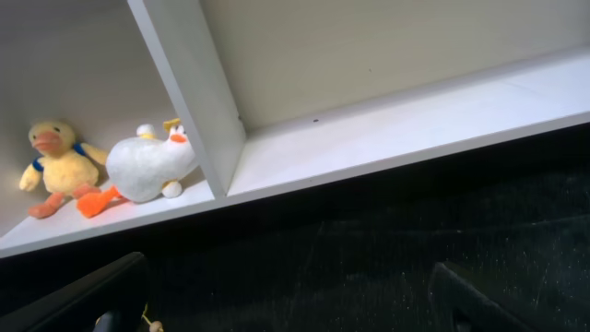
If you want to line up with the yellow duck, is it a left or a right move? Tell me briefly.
Confirmed: left.
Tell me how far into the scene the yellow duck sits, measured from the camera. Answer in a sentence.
I'd estimate 41.2 centimetres.
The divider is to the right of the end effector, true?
no
